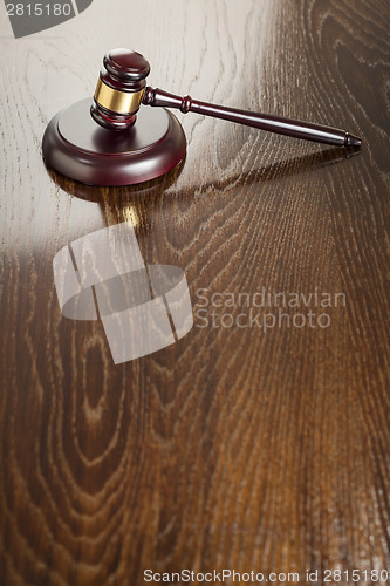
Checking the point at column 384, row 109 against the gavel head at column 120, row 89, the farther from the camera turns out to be the point at column 384, row 109.
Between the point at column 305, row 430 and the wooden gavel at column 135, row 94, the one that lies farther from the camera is the wooden gavel at column 135, row 94.
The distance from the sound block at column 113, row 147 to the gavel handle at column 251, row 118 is 12 centimeters.
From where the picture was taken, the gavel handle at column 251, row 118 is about 82 centimeters away.
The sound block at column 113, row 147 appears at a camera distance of 78 centimeters.
